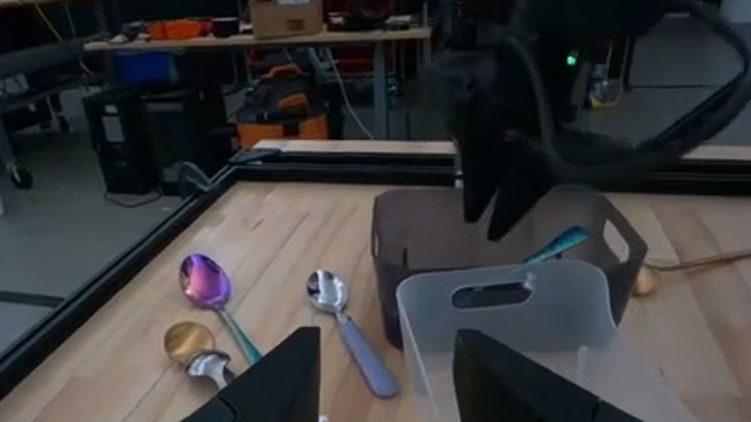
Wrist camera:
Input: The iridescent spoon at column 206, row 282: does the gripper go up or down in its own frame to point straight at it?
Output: down
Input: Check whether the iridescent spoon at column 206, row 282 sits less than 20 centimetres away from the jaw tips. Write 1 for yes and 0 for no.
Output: 0
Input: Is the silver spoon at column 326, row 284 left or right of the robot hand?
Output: left
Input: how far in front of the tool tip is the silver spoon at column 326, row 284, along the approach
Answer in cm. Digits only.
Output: 36.8
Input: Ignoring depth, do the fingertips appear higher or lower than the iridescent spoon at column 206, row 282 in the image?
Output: lower
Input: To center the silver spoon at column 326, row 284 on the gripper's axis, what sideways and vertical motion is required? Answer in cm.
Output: left by 2.9 and down by 13.4
